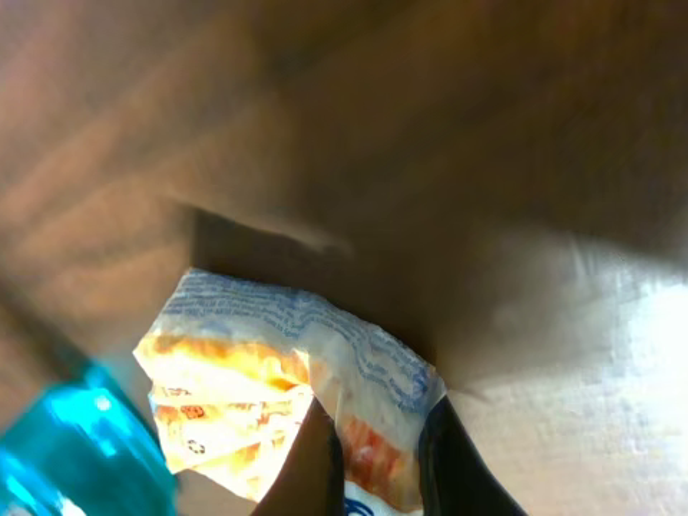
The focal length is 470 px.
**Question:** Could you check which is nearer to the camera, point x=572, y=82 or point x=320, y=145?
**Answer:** point x=572, y=82

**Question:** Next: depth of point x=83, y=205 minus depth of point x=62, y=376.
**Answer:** -61mm

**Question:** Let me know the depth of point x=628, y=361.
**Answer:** 77mm

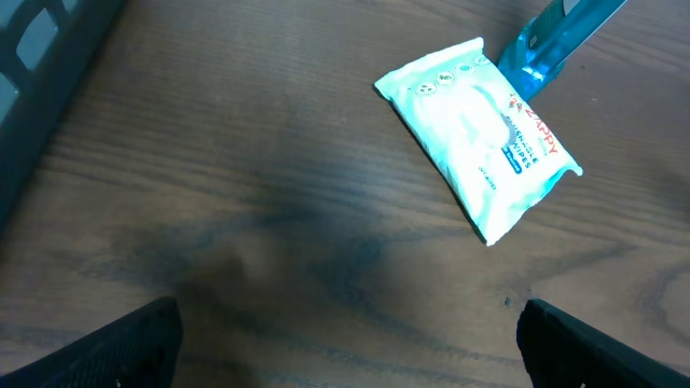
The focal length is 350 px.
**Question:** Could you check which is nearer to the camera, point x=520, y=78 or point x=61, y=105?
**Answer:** point x=61, y=105

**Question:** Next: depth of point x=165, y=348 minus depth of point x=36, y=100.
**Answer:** -77mm

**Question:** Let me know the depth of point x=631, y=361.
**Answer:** 61mm

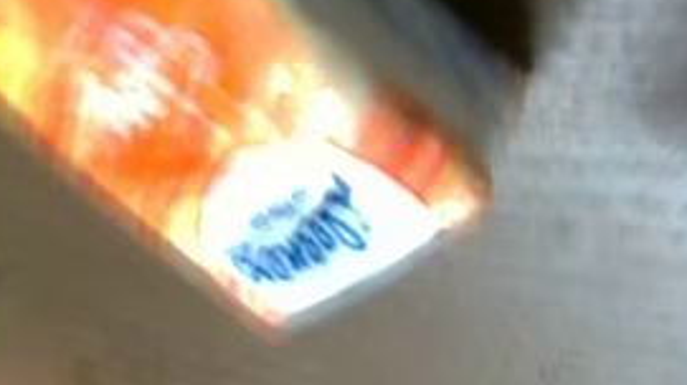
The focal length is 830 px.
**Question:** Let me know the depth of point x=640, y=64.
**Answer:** 107mm

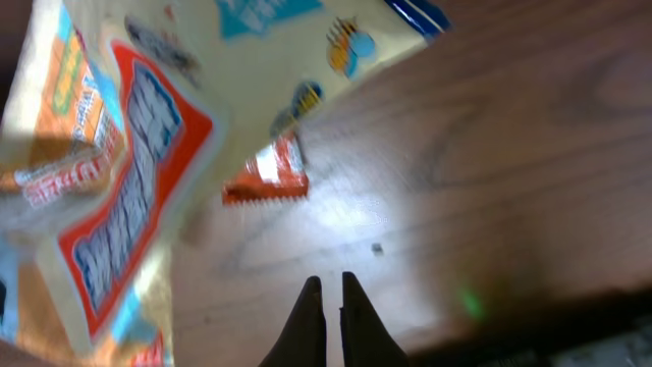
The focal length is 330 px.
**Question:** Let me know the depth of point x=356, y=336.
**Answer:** 63mm

